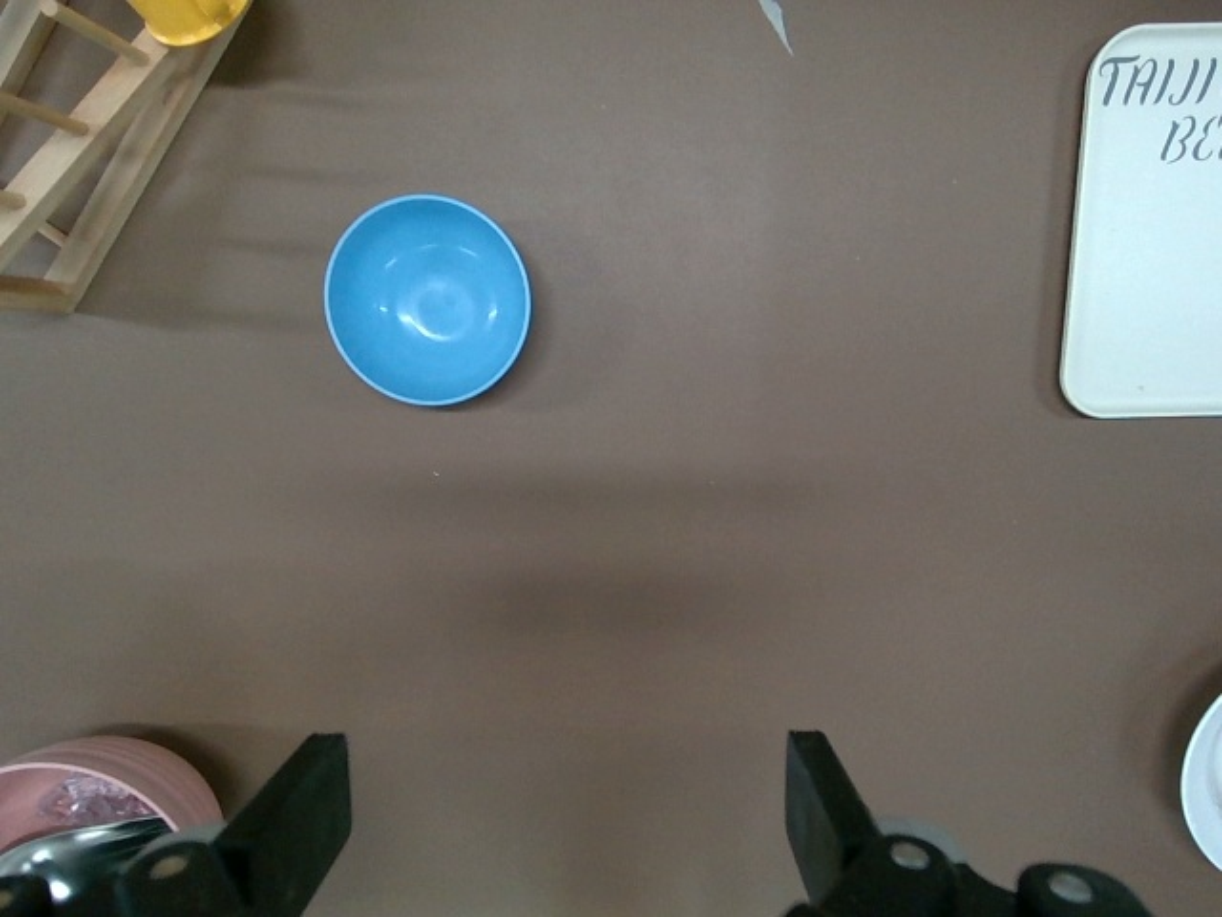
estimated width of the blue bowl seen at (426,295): 13 centimeters
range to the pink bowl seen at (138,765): 54 centimeters
